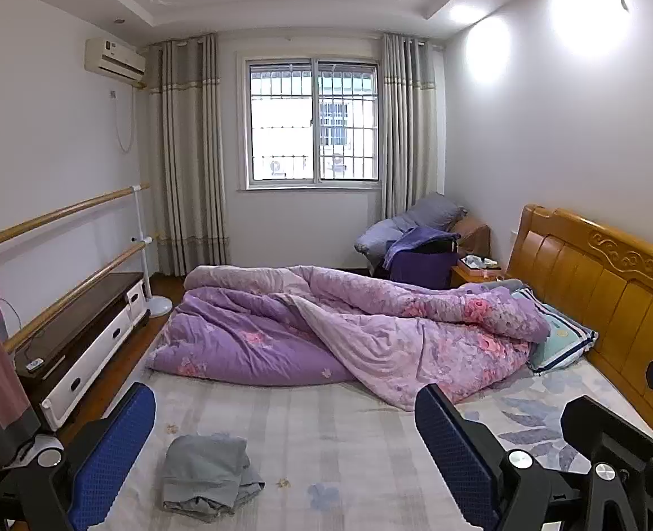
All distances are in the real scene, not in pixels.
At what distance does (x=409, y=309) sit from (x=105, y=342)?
1815 millimetres

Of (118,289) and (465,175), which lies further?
(465,175)

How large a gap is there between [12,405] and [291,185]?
9.980ft

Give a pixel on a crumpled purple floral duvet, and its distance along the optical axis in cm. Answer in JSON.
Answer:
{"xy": [341, 335], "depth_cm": 125.9}

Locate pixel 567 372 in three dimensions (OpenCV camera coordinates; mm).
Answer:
(1068, 431, 1183)

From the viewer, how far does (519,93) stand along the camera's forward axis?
1.964 meters

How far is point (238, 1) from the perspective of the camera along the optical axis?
2.218m

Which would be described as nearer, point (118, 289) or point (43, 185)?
point (43, 185)

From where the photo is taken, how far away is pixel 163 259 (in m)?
3.364

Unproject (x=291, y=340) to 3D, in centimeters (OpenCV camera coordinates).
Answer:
(-13.7, 29.3, 132.4)

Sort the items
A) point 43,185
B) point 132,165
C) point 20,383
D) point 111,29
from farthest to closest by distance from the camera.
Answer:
point 132,165, point 111,29, point 43,185, point 20,383

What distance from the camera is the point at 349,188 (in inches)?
135.54

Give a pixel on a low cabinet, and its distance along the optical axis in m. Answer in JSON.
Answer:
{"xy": [88, 323], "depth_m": 1.664}

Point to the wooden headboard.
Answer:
[623,295]

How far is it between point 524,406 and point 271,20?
134.51 inches

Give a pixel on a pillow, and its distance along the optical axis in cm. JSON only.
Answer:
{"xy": [561, 335], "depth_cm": 130.3}

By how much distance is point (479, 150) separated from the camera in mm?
2675

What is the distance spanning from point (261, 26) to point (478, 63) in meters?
2.030

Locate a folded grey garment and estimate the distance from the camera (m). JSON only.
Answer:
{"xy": [207, 477], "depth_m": 0.697}

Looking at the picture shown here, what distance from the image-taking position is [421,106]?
3.145 m

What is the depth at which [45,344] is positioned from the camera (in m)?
1.384

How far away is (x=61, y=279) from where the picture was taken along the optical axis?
5.980 feet
